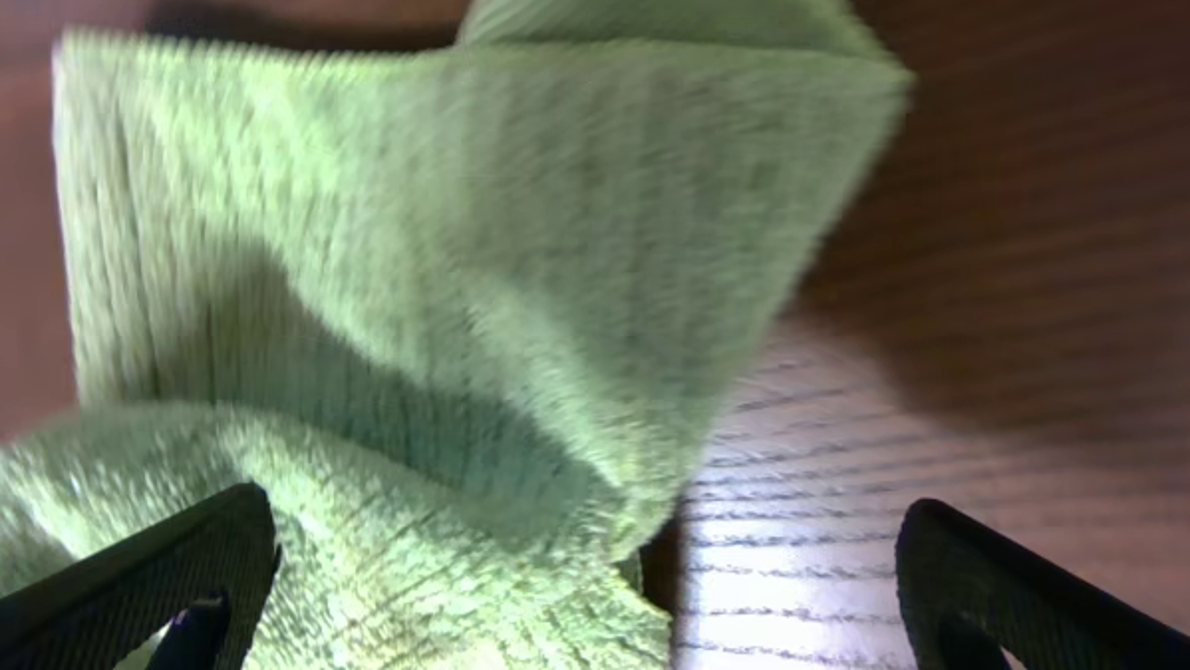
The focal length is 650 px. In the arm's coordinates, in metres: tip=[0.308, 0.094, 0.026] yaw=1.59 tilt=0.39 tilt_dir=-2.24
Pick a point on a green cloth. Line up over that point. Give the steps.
Green cloth: at (436, 261)
Going straight down, the gripper lands at: (632, 460)
Error right in the picture ≈ -0.041 m
Error up in the picture ≈ 0.037 m
Picture right, in the arm's axes = (cos(yaw), sin(yaw)) = (cos(1.59), sin(1.59)) = (-0.019, 1.000)
Picture up, in the arm's axes = (-sin(yaw), cos(yaw)) = (-1.000, -0.019)
Move = error right × picture right + error up × picture up = -0.041 × (-0.019, 1.000) + 0.037 × (-1.000, -0.019) = (-0.036, -0.042) m
Target = tip + move = (0.308, 0.094) + (-0.036, -0.042) = (0.272, 0.052) m
Length of the move = √((-0.036)² + (-0.042)²) = 0.055 m
Lined up to begin with (within 0.02 m)? 0.055 ≥ 0.02, so no
